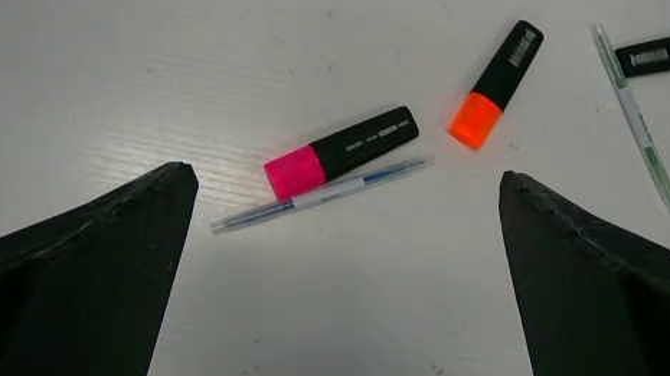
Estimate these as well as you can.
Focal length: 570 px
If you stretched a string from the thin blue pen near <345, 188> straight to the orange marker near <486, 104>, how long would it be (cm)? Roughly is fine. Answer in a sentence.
The distance is about 11 centimeters.
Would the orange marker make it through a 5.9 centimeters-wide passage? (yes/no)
Yes.
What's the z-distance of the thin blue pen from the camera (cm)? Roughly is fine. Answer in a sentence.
The camera is 37 centimeters from the thin blue pen.
